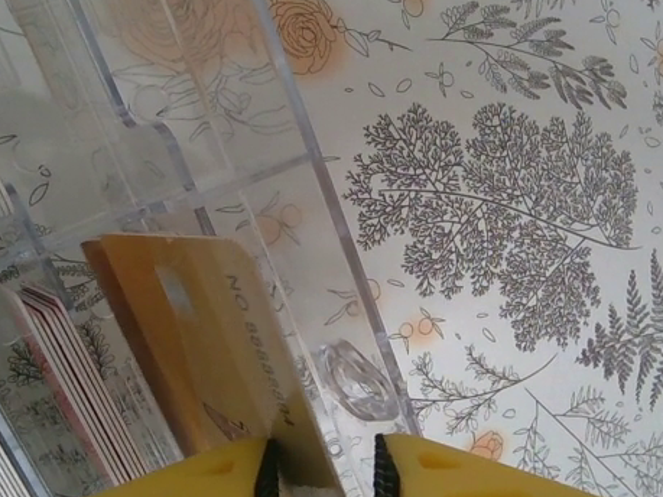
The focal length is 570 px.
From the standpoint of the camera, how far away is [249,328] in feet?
0.272

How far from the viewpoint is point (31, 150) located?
16.1 cm

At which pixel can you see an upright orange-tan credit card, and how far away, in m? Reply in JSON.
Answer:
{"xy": [194, 333], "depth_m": 0.095}

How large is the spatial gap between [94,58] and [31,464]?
124 mm

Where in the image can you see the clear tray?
(288, 174)

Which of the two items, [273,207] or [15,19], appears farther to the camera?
[273,207]

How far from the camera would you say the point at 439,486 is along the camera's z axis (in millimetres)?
72

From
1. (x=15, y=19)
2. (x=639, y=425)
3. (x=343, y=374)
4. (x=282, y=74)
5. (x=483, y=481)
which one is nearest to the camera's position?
(x=483, y=481)

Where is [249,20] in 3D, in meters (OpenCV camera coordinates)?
(-0.027, -0.075, 0.185)

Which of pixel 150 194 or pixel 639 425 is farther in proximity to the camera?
pixel 639 425

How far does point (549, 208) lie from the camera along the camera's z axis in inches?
9.83

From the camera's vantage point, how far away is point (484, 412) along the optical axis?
243 mm

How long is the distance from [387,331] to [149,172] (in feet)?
0.347

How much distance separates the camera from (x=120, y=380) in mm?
176

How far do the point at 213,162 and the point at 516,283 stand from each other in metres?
0.140

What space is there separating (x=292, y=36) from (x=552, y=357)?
0.180m

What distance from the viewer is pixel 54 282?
0.547ft

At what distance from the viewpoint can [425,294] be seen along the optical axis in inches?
8.86

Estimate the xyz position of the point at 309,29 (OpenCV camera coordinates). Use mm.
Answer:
(-8, -76, 195)
